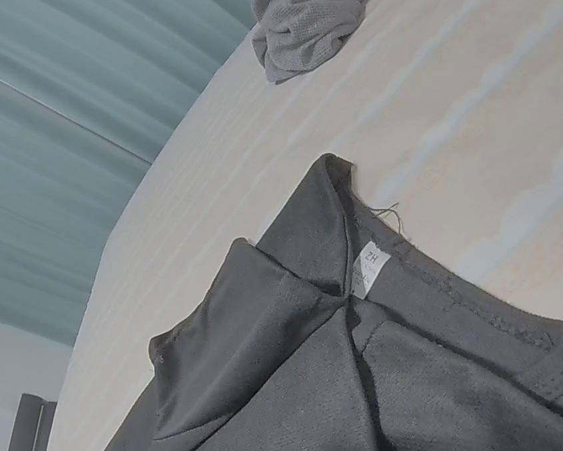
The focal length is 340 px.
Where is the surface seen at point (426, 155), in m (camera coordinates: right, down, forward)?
(0.075, -0.038, 0.173)

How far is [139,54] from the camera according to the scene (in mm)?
1434

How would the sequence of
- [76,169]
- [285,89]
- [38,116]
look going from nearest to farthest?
[285,89] → [38,116] → [76,169]

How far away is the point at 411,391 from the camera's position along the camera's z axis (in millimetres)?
104

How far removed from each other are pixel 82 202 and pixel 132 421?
1749 millimetres

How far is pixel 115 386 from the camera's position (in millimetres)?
413

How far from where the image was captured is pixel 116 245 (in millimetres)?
1088

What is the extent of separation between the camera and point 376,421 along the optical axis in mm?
106

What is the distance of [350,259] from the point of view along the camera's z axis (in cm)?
16.1

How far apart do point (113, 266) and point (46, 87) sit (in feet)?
3.512

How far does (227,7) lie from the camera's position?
1.393m

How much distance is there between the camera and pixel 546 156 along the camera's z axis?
0.382 feet

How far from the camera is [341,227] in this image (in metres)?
0.177

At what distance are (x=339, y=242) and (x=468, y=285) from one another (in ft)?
0.234

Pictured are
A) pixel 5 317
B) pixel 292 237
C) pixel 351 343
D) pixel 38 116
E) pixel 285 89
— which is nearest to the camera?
pixel 351 343

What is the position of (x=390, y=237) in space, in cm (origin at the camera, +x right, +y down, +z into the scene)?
(5.1, 0.5, 16.0)

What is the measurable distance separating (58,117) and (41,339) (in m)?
1.621

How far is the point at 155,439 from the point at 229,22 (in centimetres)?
159.3

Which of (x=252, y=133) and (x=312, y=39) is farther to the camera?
(x=252, y=133)

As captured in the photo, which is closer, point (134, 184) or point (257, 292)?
point (257, 292)

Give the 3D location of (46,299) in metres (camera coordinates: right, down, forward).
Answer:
(-1.571, 0.421, 2.025)

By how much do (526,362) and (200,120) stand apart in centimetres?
91.4

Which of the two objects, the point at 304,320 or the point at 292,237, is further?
the point at 292,237
